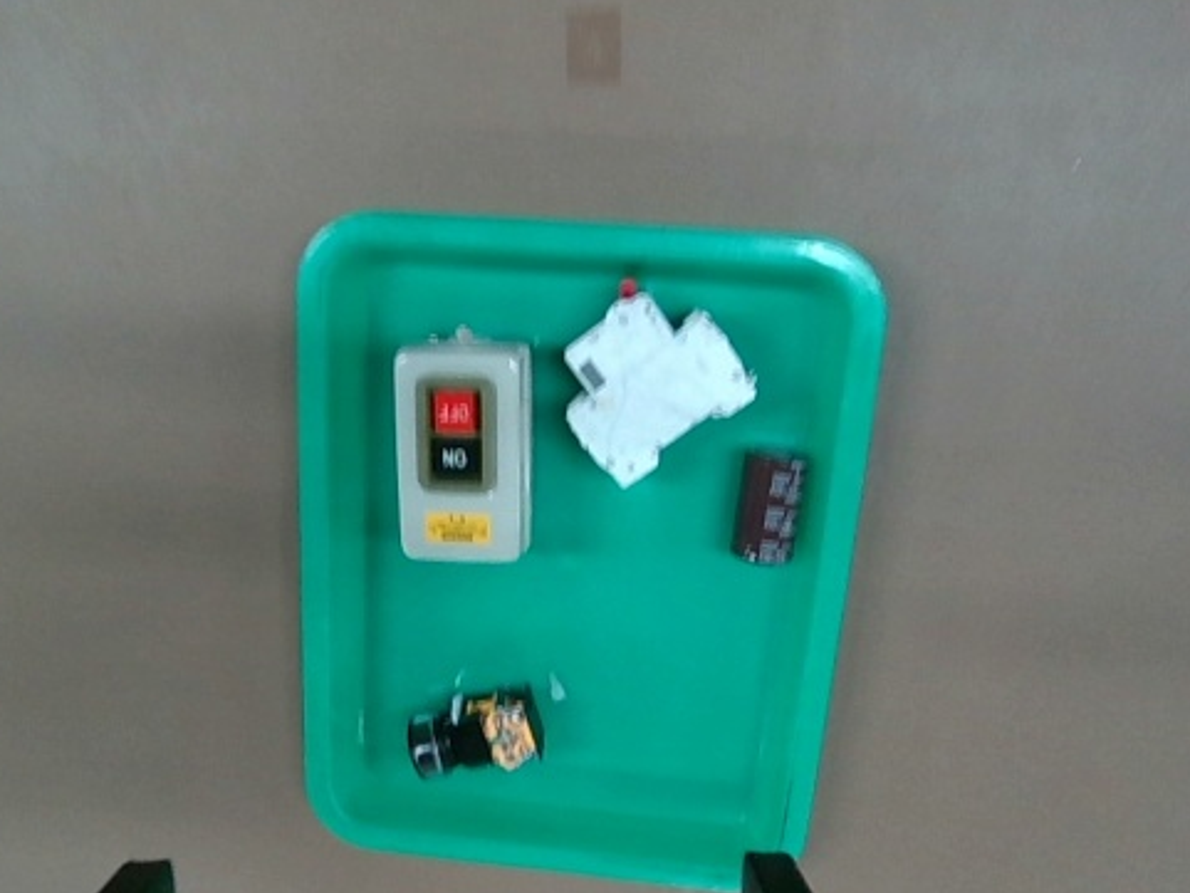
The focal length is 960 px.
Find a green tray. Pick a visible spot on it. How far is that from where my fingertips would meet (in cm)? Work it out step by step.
Where the fingertips would meet: at (464, 875), depth ≈ 16.4 cm
Green tray: at (691, 656), depth ≈ 49.3 cm
Forward = object depth - fingertip depth = 49.3 - 16.4 = 32.9 cm
Right of the fingertips ≈ 9.6 cm
Down from the fingertips ≈ 1.2 cm
Straight-line distance = √(forward² + right² + down²) = √(32.9² + 9.6² + 1.2²) = 34.3 cm
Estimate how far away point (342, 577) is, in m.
0.48
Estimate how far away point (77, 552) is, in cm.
52.3
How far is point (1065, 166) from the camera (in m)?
0.41
